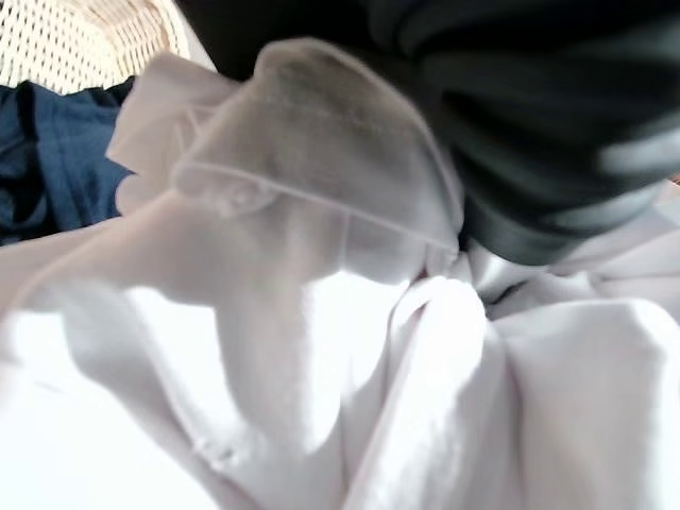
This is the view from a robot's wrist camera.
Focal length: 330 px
Question: Looking at this photo, what's the depth of the point at 52,43? (in mm)
Answer: 246 mm

Question: Report the depth value at the point at 418,462. (in mm)
Answer: 63 mm

Question: Can you tell how far the point at 525,173 is from the camera? (in mm)
Answer: 64 mm

Question: the depth at the point at 590,419? (in mm)
Answer: 64 mm

Question: Need depth of the point at 121,442 from the camera. (in mm)
Answer: 63 mm

Question: In this picture, how far from the camera is the point at 90,466? (in mm)
Answer: 61 mm

Question: Camera-to-point at 171,283 range? (in mm)
Answer: 73 mm

